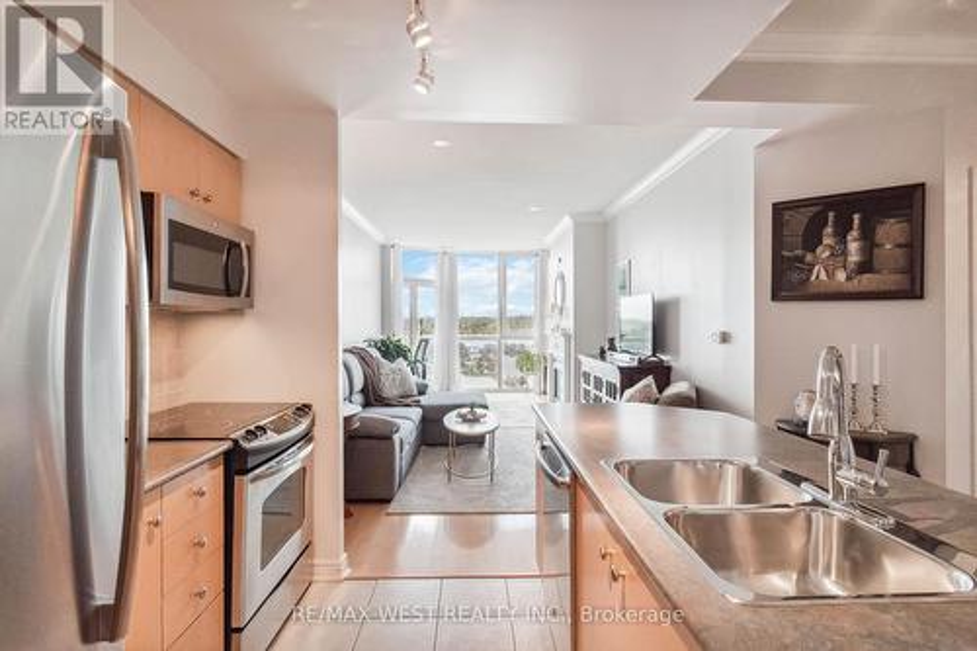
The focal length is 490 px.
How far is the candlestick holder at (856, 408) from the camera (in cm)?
273.8
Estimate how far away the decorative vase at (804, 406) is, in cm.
247.7
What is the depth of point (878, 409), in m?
2.668
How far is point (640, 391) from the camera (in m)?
3.687
